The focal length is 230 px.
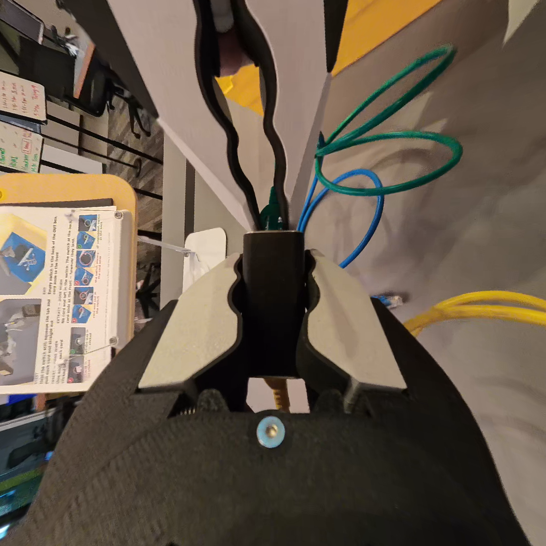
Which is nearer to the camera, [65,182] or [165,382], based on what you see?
[165,382]

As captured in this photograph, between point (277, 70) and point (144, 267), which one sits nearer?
point (277, 70)

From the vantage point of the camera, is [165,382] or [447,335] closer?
[165,382]

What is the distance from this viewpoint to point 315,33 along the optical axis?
0.074m

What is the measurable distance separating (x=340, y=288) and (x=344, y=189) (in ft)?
0.593

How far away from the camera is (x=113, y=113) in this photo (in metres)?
3.975

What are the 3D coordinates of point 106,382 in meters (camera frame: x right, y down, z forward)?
(-0.045, 0.030, 0.062)

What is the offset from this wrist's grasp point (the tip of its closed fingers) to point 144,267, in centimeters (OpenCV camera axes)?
(-148.7, -5.0, 250.4)

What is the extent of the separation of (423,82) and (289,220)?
0.624ft

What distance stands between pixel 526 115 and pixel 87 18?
29.4 centimetres

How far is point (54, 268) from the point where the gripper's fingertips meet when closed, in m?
0.401

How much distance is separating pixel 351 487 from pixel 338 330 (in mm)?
42

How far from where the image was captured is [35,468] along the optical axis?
334.8 centimetres

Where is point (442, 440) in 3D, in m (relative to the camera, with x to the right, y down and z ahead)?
(0.038, 0.037, 0.051)

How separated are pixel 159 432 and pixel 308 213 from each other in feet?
1.008

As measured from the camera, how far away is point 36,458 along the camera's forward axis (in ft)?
11.122

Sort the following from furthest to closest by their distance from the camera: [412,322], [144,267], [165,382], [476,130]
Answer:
[144,267] → [476,130] → [412,322] → [165,382]

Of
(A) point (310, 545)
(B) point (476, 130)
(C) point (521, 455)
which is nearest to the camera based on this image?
(A) point (310, 545)

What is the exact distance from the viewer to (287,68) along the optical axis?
7.8 centimetres

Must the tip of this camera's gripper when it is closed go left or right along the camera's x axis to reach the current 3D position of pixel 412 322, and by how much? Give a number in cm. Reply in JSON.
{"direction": "right", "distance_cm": 7.3}

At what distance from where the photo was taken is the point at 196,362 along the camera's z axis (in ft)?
0.221

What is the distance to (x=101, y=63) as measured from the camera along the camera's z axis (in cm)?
180.1

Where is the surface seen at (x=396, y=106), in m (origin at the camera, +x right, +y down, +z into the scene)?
(0.105, -0.141, 0.194)

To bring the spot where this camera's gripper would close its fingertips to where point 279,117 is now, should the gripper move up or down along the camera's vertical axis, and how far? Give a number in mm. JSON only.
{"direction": "up", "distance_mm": 47}

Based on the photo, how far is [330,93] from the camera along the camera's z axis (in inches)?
12.33

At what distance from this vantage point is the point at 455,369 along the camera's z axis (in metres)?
0.212

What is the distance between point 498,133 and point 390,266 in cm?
14.2
